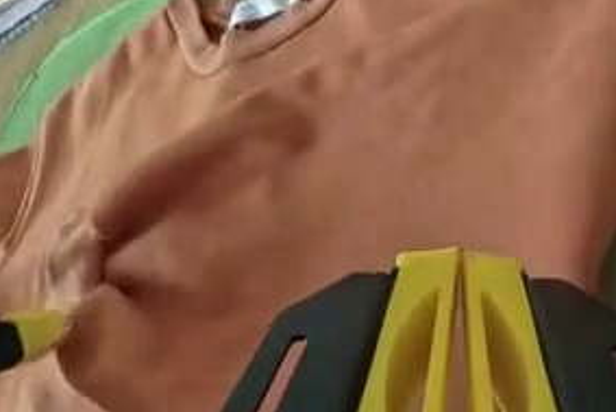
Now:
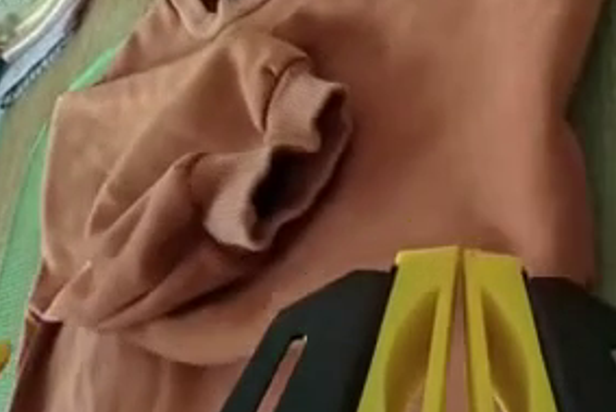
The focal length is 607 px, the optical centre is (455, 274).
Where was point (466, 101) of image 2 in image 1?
[509, 82]
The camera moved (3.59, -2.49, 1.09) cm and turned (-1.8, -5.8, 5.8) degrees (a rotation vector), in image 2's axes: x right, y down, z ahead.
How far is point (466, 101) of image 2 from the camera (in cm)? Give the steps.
In image 1: (509, 82)
Lens distortion: small
Corrected for the turn = (509, 82) rotated by (1.8, 5.8, -5.8) degrees = (551, 50)
Shift in x = 551 − 466 = 85 px
Pixels from centre = 551 − 455 = 96 px
Depth = (focal length × move right − pixels from centre × move ahead) ÷ shift = (607 × 3.59 − 96 × 1.09) ÷ 85 = (2179.13 − 104.64) ÷ 85 = 2074.49 ÷ 85 = 24.4 cm
